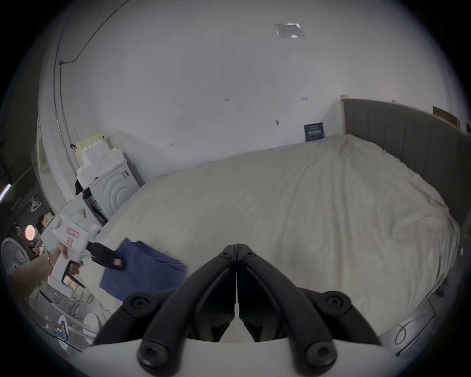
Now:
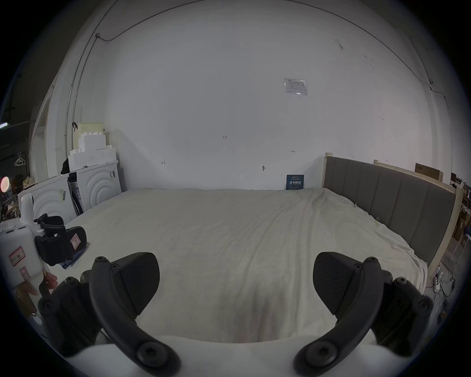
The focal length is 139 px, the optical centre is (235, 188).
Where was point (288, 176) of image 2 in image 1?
[305, 126]
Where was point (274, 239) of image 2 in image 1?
[306, 202]
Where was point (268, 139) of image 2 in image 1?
[274, 91]
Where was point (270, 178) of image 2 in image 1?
[287, 132]
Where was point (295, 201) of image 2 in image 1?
[319, 153]
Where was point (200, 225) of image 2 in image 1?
[222, 200]
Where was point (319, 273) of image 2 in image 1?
on the gripper
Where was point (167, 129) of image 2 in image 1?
[165, 110]
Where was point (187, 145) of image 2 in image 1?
[189, 120]
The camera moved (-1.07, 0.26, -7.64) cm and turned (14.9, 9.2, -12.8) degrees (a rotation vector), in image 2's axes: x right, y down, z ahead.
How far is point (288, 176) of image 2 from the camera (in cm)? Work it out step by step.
In image 1: (305, 126)
Lens distortion: too large to triangulate
Estimated depth ≈ 124.0 cm
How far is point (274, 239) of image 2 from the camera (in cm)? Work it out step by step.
In image 1: (306, 202)
Lens distortion: too large to triangulate
Estimated depth ≈ 51.3 cm
